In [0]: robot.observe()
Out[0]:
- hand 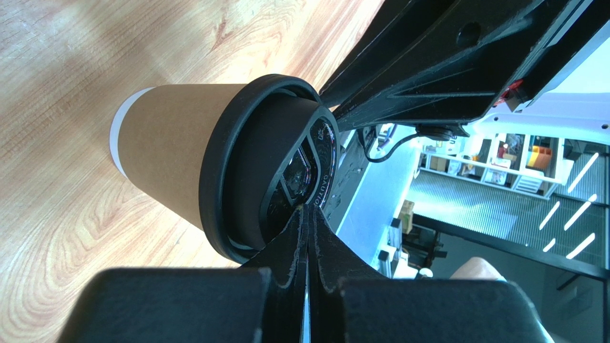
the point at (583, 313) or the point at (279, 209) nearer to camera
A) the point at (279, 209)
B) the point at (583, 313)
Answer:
A
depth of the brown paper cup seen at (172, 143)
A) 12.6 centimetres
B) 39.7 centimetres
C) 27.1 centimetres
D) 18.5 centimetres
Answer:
A
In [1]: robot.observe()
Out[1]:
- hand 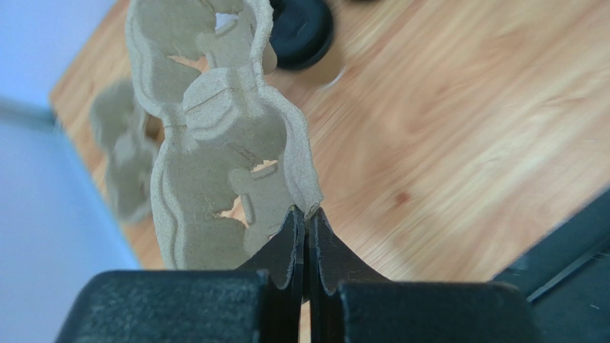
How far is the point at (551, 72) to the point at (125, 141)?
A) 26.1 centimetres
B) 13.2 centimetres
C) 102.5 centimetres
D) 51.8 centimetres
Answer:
D
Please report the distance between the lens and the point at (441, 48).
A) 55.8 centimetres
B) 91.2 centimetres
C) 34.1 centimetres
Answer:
C
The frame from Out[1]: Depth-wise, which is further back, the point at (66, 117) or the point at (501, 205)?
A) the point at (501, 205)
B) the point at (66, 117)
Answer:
B
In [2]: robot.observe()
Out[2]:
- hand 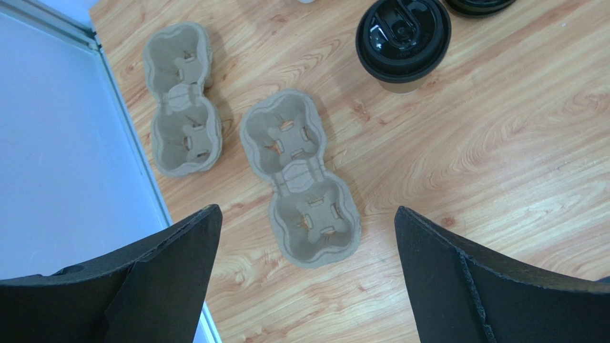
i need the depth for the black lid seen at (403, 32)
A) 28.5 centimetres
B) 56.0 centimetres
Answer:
A
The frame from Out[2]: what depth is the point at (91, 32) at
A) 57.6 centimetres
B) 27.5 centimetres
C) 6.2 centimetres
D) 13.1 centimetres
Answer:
A
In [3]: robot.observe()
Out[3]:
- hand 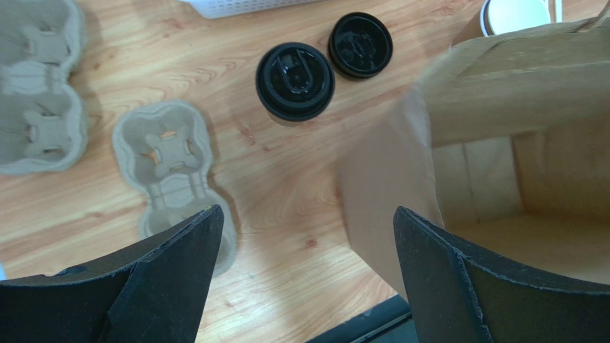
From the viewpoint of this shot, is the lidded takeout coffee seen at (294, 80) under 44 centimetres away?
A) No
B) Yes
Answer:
B
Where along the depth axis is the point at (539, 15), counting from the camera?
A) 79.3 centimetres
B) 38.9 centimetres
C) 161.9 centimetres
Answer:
B
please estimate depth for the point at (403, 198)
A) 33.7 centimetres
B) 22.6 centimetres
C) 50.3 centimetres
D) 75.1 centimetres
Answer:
B
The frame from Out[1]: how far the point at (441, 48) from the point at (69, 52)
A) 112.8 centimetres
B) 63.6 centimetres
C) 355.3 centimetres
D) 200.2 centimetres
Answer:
B
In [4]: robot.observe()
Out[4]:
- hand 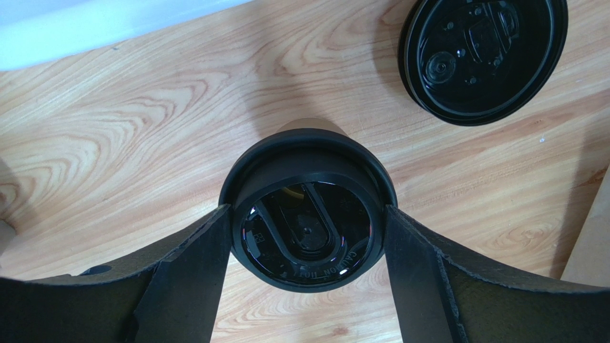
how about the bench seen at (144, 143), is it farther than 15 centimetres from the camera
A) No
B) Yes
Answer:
B
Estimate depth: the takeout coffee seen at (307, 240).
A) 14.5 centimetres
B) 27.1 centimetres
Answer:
A
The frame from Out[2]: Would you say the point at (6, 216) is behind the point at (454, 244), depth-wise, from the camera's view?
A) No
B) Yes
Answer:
B
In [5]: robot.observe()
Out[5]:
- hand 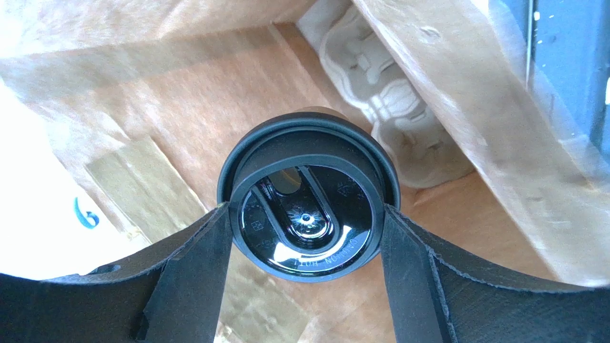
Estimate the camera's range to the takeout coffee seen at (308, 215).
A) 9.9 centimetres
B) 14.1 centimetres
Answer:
B
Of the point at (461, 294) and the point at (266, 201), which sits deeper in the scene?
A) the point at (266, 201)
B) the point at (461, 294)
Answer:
A
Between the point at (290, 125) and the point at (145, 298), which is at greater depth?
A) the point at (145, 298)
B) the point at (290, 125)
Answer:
B
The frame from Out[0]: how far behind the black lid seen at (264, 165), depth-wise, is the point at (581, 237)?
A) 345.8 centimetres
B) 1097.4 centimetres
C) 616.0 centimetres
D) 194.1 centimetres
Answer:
A
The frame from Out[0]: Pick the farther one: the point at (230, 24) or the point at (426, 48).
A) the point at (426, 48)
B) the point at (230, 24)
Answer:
B
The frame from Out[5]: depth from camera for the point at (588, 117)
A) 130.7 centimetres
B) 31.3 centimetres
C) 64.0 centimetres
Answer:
B
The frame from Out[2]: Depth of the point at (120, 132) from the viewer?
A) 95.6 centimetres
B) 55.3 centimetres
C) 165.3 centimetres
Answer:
B
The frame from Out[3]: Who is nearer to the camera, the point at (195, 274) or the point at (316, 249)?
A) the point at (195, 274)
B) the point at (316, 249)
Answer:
A
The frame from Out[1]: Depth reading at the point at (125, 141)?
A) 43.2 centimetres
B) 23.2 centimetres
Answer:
A
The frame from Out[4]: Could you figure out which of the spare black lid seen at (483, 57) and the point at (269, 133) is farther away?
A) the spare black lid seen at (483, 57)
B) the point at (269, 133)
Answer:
B
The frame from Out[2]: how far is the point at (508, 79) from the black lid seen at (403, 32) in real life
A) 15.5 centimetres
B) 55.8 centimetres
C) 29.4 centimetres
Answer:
A
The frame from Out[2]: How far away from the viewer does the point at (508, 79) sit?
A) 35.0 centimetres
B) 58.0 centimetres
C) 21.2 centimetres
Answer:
A
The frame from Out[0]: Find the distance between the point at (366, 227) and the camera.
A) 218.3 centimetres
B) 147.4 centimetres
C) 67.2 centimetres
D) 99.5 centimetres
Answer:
C
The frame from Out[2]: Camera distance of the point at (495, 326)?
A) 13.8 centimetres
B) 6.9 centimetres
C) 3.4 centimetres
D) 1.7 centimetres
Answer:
B
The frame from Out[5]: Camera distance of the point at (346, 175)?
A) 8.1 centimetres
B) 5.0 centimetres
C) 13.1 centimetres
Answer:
C
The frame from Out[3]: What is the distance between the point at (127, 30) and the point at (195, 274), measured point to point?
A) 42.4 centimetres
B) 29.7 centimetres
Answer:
A
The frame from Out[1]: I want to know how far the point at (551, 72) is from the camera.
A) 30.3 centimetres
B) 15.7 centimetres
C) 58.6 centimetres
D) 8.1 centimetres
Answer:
A
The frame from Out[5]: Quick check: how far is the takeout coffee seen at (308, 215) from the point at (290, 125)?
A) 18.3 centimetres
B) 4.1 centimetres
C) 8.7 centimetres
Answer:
B
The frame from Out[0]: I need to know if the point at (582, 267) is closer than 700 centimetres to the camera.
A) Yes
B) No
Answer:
A
